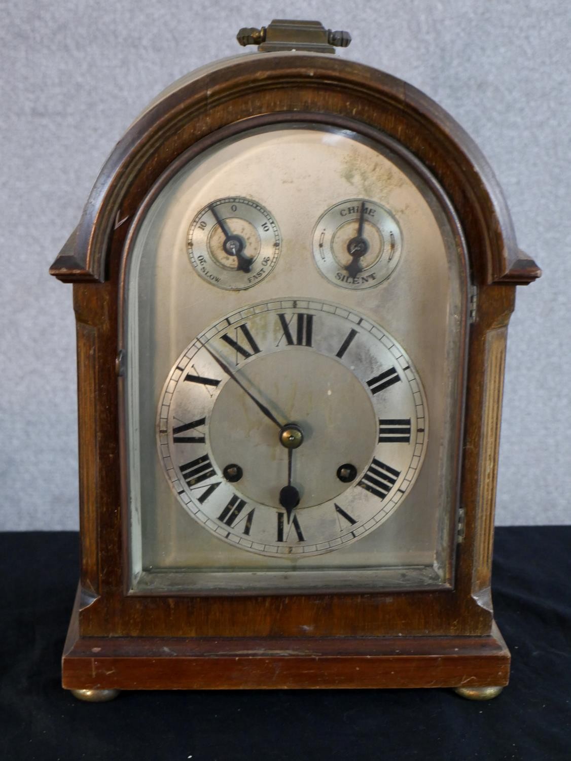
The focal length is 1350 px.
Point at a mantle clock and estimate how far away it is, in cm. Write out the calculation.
Position in the image: (287, 386)
Endpoints: (278, 687), (306, 25)
Span in pixels = √((306 − 278)² + (687 − 25)²) = 663 px
Physical span ≈ 37.4 cm
Distance = focal length × physical span ÷ span in pixels = 1350 × 37.4 ÷ 663 = 76.2 cm
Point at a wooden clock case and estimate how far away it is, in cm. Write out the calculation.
Position in the image: (283, 623)
Endpoints: (274, 687), (296, 53)
Span in pixels = √((296 − 274)² + (687 − 53)²) = 634 px
Physical span ≈ 35.6 cm
Distance = focal length × physical span ÷ span in pixels = 1350 × 35.6 ÷ 634 = 75.8 cm
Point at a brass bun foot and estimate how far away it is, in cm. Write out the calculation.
Position in the image: (95, 695)
Endpoints: (71, 694), (117, 695)
Span in pixels = √((117 − 71)² + (695 − 694)²) = 46 px
Physical span ≈ 2.6 cm
Distance = focal length × physical span ÷ span in pixels = 1350 × 2.6 ÷ 46 = 76.3 cm
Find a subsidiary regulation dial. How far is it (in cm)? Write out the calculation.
Position in the image: (234, 243)
Endpoints: (217, 287), (249, 199)
Span in pixels = √((249 − 217)² + (287 − 199)²) = 94 px
Physical span ≈ 5.2 cm
Distance = focal length × physical span ÷ span in pixels = 1350 × 5.2 ÷ 94 = 74.7 cm
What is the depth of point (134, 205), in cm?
73.0
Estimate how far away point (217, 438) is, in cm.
77.3
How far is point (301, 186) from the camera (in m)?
0.749
